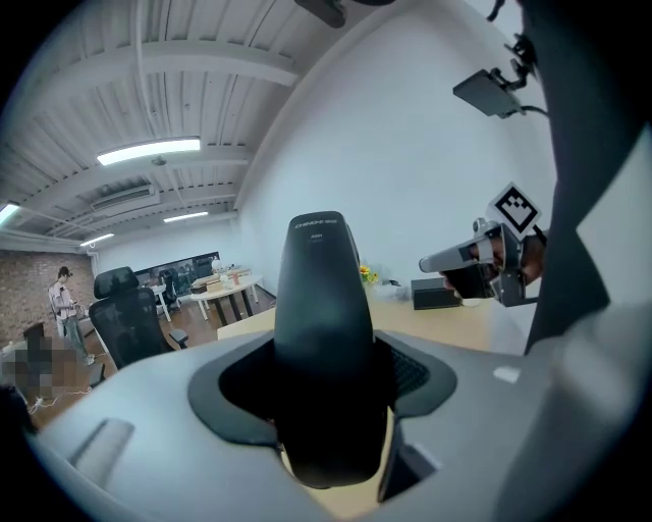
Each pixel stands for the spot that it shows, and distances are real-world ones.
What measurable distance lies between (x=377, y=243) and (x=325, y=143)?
95.3cm

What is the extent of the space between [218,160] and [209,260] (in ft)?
9.893

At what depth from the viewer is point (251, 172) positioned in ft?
8.337

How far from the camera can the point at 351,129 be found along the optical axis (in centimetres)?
89.6

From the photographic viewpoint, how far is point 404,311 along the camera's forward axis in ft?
1.997

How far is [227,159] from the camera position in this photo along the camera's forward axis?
2046 mm

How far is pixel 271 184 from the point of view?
2083mm

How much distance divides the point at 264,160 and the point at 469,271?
9.196 ft

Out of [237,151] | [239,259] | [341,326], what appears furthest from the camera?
[239,259]

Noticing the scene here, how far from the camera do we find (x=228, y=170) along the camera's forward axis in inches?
110.61

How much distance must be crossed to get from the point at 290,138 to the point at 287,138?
0.236 feet

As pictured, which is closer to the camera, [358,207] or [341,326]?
[341,326]

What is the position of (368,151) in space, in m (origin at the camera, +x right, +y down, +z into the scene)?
(0.272, -0.707, 0.860)

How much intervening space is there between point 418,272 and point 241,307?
3.101 m

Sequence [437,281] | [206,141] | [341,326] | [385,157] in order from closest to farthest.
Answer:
[341,326], [437,281], [385,157], [206,141]

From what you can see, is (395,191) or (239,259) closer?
(395,191)

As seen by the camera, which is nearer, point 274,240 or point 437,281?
point 437,281

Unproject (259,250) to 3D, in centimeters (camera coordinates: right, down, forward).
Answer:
(-145.9, -21.1, 318.3)

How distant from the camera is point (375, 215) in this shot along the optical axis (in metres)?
0.952

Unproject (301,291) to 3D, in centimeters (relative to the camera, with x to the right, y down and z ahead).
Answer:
(-1.6, 2.0, 9.7)

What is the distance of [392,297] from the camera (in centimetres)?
73.7

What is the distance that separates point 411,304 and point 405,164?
737mm

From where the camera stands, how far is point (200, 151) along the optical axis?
1717mm
